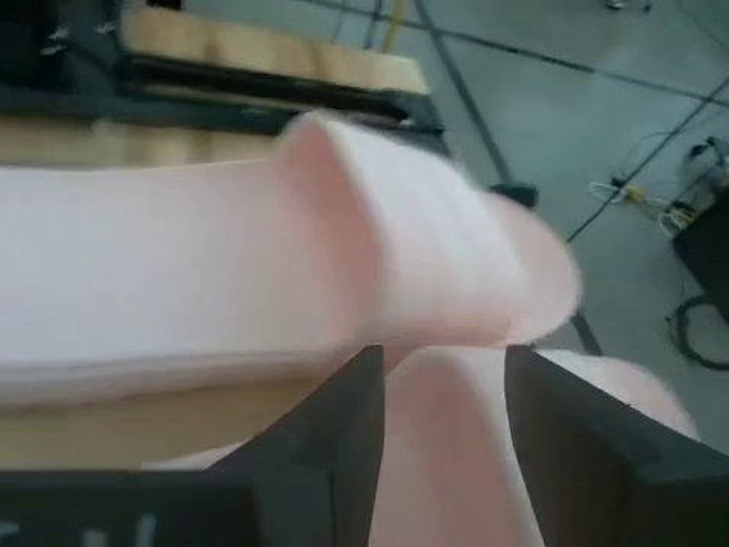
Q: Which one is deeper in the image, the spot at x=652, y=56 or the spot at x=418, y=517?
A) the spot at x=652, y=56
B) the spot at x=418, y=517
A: A
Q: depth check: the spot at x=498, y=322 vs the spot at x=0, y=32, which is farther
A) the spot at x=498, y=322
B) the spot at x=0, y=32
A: B
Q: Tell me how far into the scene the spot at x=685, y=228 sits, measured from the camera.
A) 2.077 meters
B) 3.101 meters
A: A
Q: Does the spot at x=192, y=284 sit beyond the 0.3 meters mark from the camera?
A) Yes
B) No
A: B
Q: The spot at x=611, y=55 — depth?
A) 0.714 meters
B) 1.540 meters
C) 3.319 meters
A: C
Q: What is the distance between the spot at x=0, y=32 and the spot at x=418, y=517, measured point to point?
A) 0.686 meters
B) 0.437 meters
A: B
